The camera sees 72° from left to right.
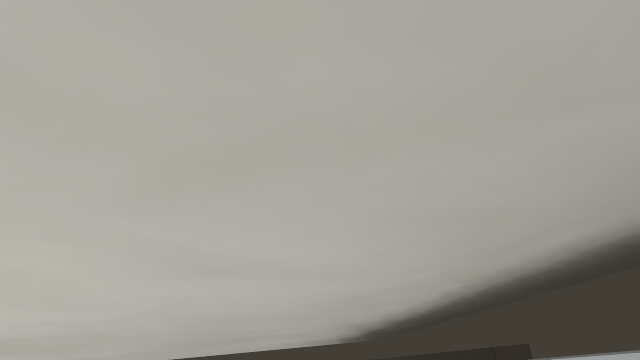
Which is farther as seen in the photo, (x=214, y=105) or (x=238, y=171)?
(x=238, y=171)

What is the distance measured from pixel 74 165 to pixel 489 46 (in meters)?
0.220

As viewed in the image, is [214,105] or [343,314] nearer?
[214,105]

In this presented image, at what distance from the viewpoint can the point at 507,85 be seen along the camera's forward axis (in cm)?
21.5

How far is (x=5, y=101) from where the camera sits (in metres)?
0.188

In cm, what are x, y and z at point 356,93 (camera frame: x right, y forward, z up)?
(1.7, 20.8, 4.1)

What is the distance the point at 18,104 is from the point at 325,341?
1719mm

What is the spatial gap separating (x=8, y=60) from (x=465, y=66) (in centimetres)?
18.4

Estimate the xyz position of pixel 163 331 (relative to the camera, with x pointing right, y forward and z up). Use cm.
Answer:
(-33.8, 95.5, -32.7)

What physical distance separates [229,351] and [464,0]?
1789mm

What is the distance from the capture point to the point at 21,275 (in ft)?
1.435

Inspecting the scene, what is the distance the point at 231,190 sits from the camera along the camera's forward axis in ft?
0.976

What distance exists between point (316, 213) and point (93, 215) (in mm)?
164

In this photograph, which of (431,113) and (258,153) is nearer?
(431,113)

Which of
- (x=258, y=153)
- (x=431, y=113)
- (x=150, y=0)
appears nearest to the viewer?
(x=150, y=0)

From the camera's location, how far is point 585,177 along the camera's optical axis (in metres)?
0.343

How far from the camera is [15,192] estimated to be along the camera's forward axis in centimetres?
26.8

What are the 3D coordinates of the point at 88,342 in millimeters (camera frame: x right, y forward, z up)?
(-524, 1002, -368)

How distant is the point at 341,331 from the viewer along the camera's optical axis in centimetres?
140.8

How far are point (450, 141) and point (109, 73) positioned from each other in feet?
0.605

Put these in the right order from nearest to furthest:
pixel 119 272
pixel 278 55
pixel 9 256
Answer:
1. pixel 278 55
2. pixel 9 256
3. pixel 119 272

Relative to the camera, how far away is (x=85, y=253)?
393 mm

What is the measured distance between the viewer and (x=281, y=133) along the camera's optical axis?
0.235 metres
